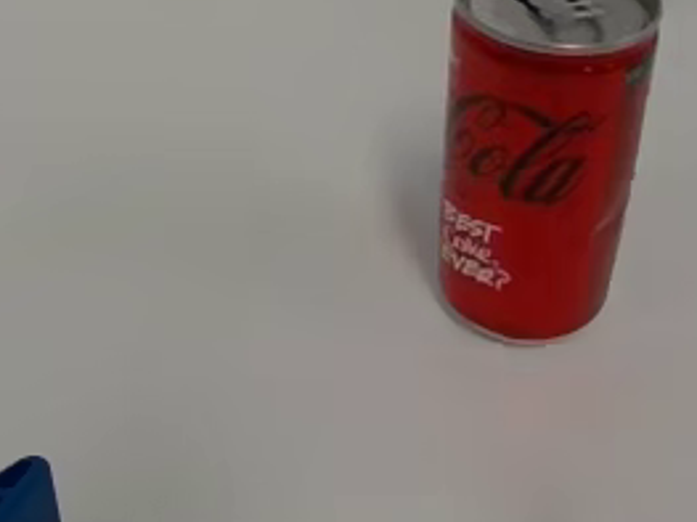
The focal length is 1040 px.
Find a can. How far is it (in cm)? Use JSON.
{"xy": [547, 83], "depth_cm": 24.9}
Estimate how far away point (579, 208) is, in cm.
27.5
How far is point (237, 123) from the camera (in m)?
0.390
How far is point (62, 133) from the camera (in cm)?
37.8
